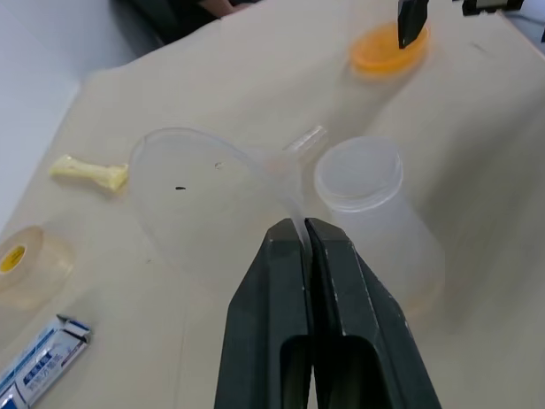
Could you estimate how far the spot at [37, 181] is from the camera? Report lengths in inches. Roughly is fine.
Approximately 26 in
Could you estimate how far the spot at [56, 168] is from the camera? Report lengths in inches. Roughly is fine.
Approximately 26 in
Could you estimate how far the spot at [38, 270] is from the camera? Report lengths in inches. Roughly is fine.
Approximately 16 in
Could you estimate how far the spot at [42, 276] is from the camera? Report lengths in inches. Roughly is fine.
Approximately 16 in
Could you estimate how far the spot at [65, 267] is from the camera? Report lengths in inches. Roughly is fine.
Approximately 17 in
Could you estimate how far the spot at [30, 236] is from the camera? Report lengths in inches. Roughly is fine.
Approximately 18 in
